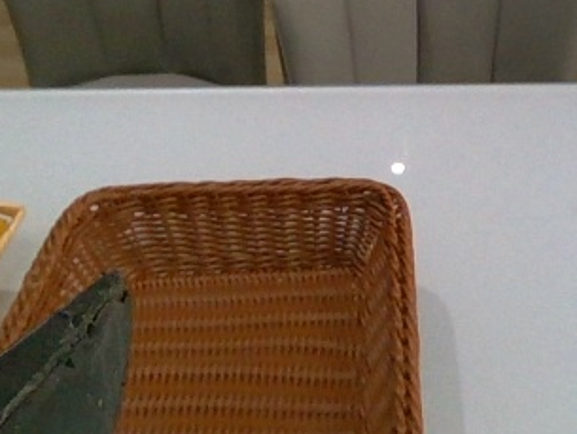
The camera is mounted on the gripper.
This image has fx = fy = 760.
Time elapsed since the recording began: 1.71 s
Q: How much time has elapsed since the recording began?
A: 1.71 s
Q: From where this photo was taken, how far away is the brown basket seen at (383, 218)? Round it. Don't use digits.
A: Fifty-three centimetres.
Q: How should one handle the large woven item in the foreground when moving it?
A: It should be gripped firmly by its rim and lifted gently so that the weave is not strained.
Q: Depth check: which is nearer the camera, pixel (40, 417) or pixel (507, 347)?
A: Pixel (40, 417).
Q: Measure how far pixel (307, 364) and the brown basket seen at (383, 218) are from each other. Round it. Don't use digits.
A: Eleven centimetres.
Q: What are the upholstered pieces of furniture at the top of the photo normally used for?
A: They are normally used for sitting.
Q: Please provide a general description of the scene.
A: An empty brown woven basket rests on a glossy white tabletop, with grey upholstered chairs behind it. A dark, worn gripper finger extends into view from the lower left, and part of a light-coloured object is visible at the left edge.
